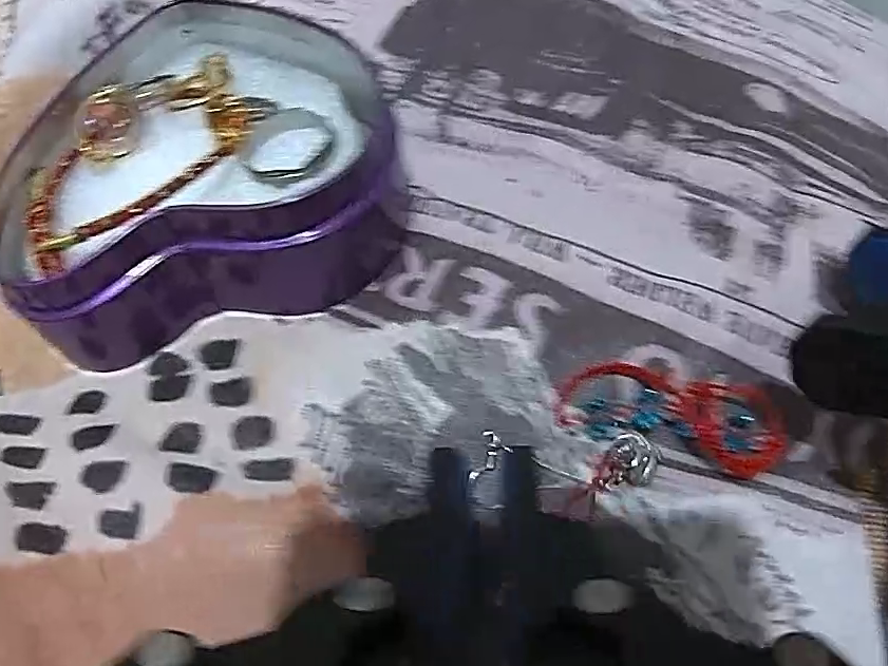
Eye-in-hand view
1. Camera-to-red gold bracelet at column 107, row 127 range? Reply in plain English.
The depth is 14.3 cm.
